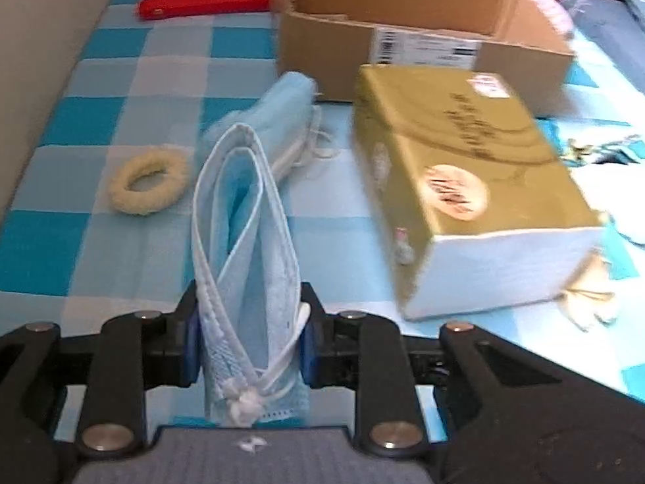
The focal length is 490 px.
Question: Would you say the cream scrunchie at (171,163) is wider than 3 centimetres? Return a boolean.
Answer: True

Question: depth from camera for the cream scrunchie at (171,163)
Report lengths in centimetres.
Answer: ~27.2 centimetres.

